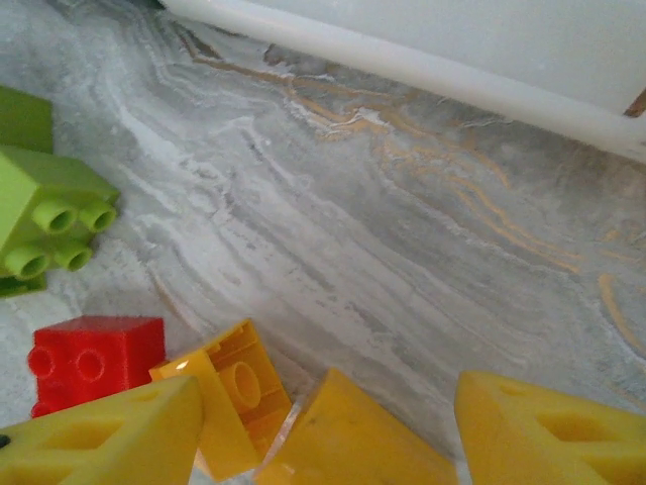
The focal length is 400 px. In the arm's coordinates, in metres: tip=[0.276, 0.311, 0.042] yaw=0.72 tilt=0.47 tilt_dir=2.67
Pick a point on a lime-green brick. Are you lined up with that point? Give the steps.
Lime-green brick: at (57, 202)
Going straight down, the gripper lands at: (338, 371)
Error right in the image: about -0.073 m
Error up in the image: about 0.048 m
Image right, in the arm's axes = (cos(yaw), sin(yaw)) = (cos(0.72), sin(0.72)) = (0.752, 0.659)
Image up, in the arm's axes = (-sin(yaw), cos(yaw)) = (-0.659, 0.752)
Move = error right * image right + error up * image up = -0.073 * (0.752, 0.659) + 0.048 * (-0.659, 0.752) = (-0.087, -0.012) m
New position = tip + move = (0.276, 0.311) + (-0.087, -0.012) = (0.189, 0.299) m
Length of the move = sqrt((-0.087)^2 + (-0.012)^2) = 0.088 m
Lined up (within 0.02 m)? 0.088 >= 0.02, so no
